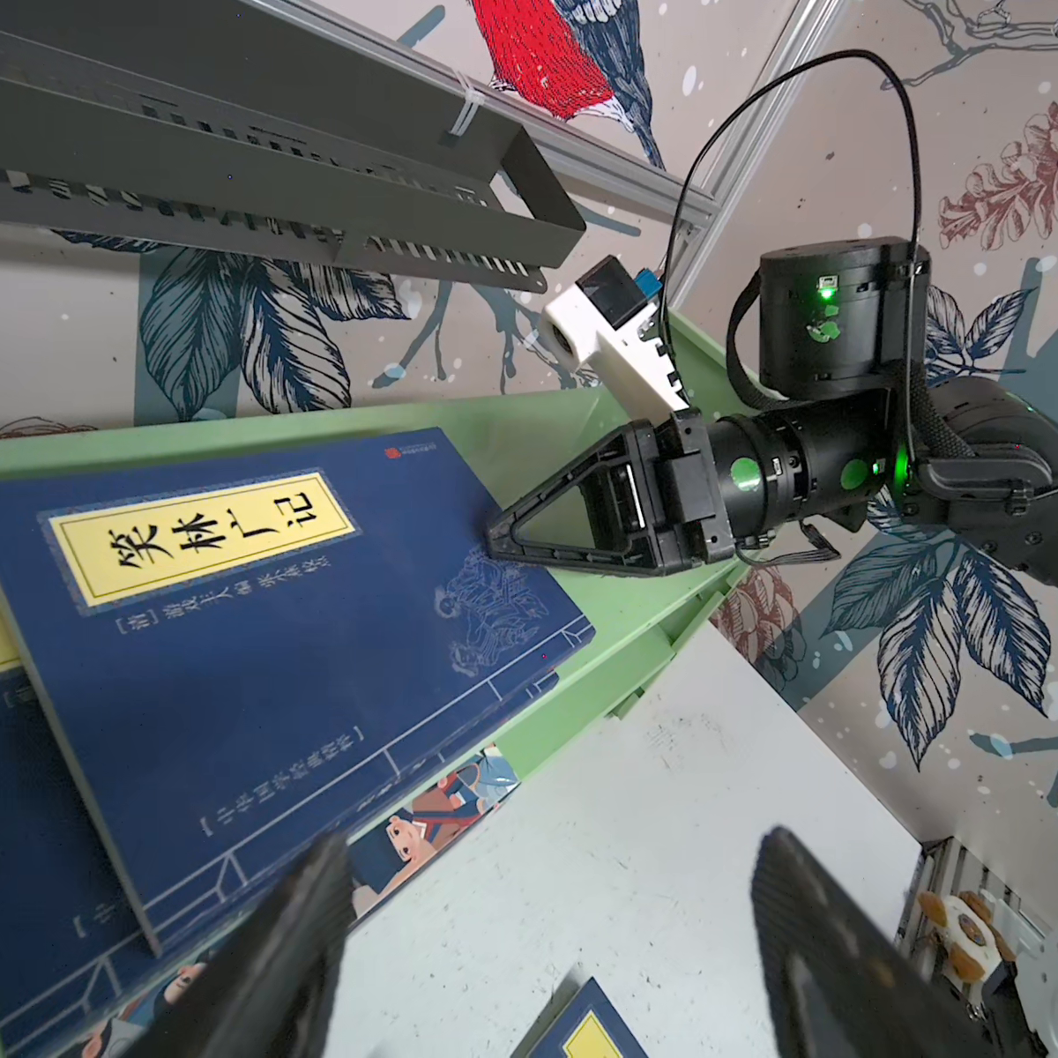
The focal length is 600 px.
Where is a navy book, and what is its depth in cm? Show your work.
Pixel: (280, 637)
Edge pixels: (50, 725), (483, 530)
Size in the image = sqrt((483 - 50)**2 + (725 - 530)**2) = 475 px
Physical size ~ 16.9 cm
Distance from the camera = focal length * physical size / size in the image = 600 * 16.9 / 475 = 21.3 cm
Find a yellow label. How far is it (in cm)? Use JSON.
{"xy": [133, 548], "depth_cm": 19.6}
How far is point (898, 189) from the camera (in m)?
0.677
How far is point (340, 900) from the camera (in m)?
0.090
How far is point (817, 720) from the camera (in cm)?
85.1
